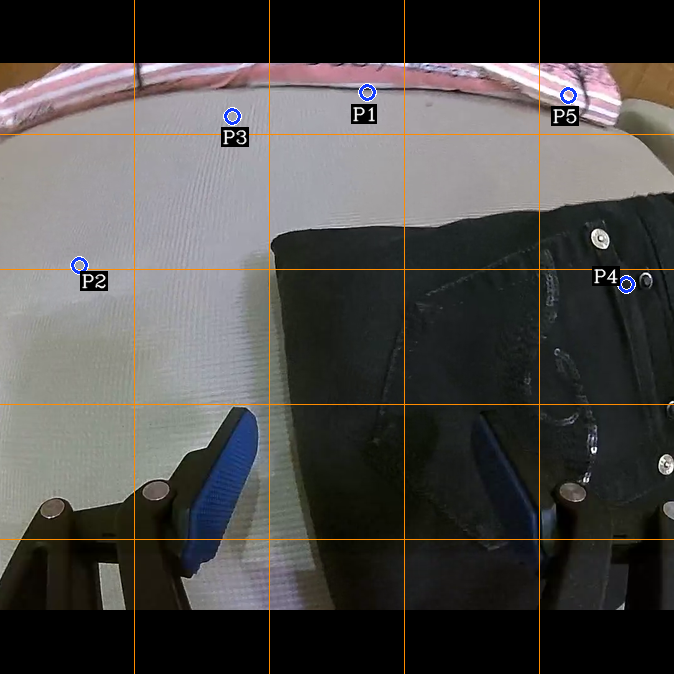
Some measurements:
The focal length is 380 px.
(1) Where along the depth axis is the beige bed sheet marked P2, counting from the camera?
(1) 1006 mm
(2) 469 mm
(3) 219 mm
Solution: (3)
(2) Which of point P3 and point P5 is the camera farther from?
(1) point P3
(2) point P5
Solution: (2)
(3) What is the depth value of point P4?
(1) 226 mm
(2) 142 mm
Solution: (2)
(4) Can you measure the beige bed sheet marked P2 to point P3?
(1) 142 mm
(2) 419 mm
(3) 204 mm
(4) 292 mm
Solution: (3)
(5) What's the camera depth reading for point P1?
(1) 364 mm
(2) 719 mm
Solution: (1)
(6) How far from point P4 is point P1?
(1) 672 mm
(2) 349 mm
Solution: (2)
